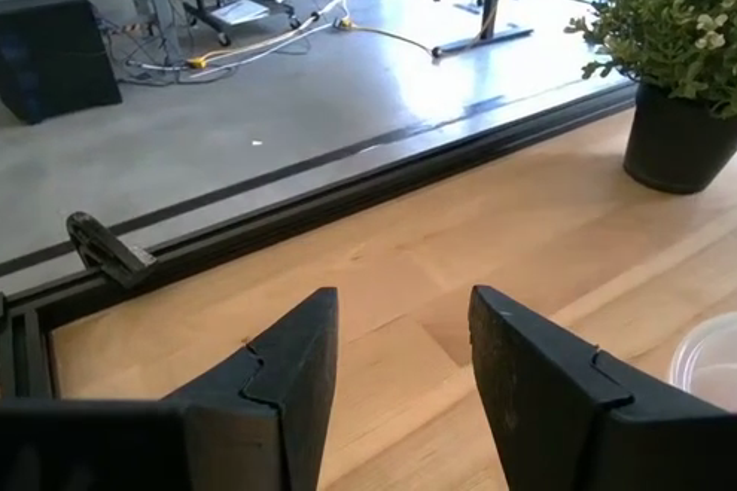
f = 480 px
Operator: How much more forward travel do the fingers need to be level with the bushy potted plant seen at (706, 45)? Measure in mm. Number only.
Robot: 189
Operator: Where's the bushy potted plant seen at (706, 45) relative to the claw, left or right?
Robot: right
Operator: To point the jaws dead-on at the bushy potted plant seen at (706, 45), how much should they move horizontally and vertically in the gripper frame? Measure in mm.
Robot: right 186 / up 60
